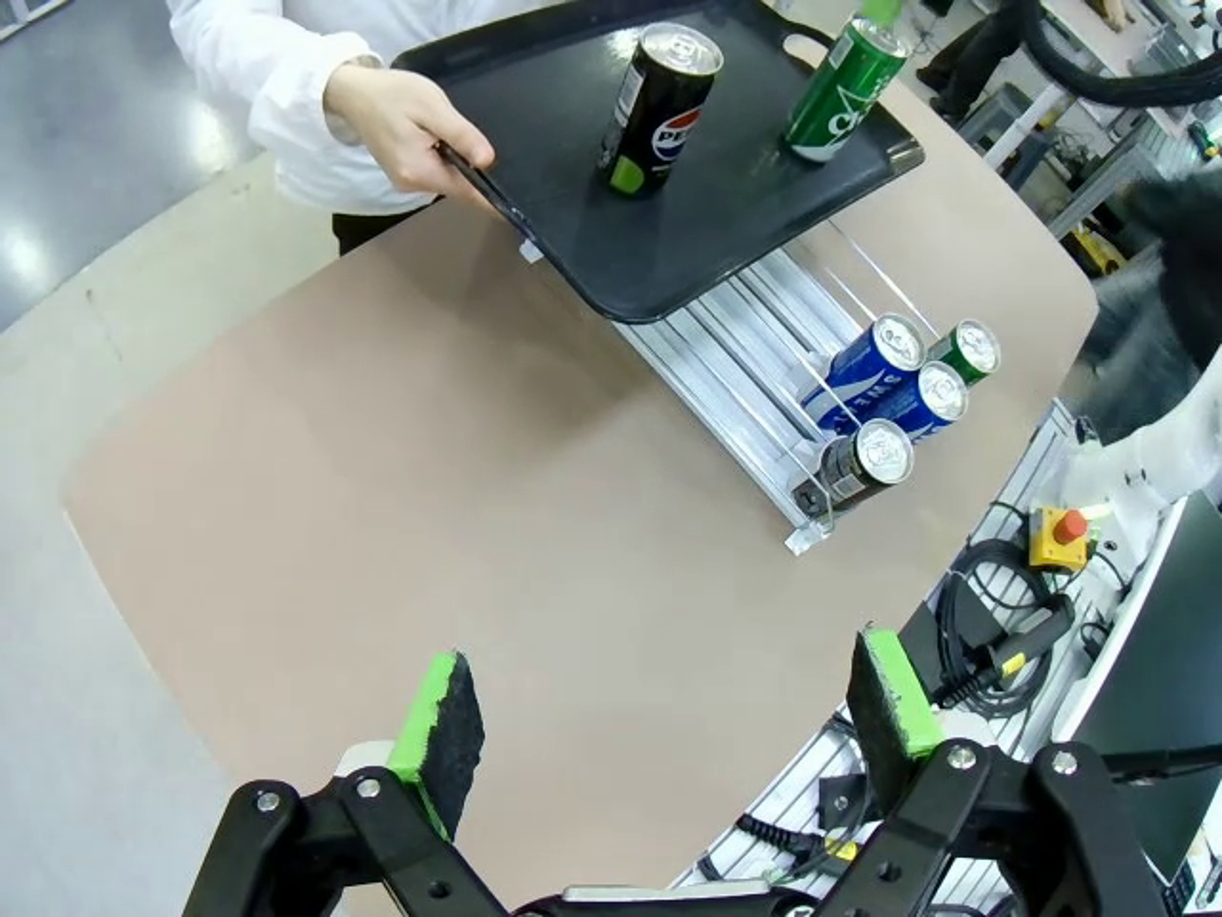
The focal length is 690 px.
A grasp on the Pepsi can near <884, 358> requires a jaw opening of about 5.1cm.
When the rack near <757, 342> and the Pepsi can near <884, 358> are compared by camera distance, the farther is the rack.
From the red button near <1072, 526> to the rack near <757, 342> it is 49.6cm.
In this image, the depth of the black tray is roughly 50.8cm.
